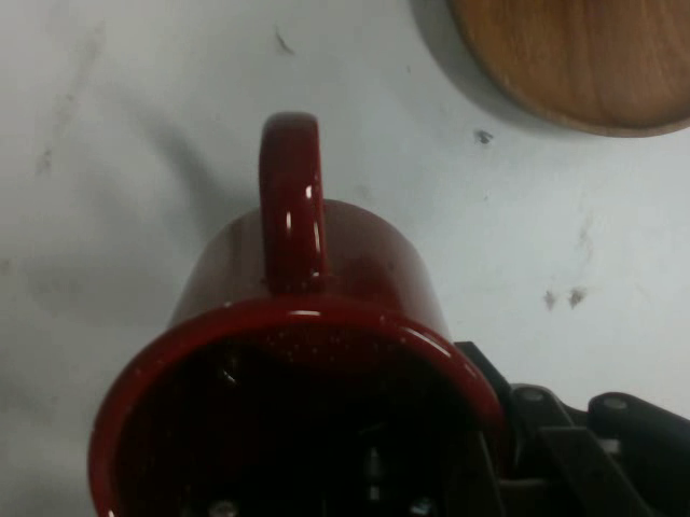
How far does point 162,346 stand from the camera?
0.379 ft

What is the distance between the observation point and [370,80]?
0.257 metres

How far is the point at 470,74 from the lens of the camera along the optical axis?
0.855 feet

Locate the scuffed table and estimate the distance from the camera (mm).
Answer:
(108,163), 249 mm

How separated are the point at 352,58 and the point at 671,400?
0.199m

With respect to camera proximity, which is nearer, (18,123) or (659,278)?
(18,123)

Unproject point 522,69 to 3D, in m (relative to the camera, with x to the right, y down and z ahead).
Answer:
(0.069, -0.073, 0.255)

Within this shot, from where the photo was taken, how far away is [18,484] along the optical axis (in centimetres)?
26.0

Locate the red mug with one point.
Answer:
(302,378)

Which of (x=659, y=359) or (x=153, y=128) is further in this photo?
(x=659, y=359)

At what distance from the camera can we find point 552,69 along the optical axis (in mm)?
255

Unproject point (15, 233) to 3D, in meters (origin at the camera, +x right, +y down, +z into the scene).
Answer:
(-0.124, -0.009, 0.248)

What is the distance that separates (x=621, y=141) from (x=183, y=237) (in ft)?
0.595

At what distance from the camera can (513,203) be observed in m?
0.268

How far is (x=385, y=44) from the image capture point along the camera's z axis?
0.256 metres

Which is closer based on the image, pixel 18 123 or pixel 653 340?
pixel 18 123

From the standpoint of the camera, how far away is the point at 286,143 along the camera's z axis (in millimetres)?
121

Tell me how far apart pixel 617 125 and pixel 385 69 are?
0.304 ft

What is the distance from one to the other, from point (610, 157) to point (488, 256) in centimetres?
6.4
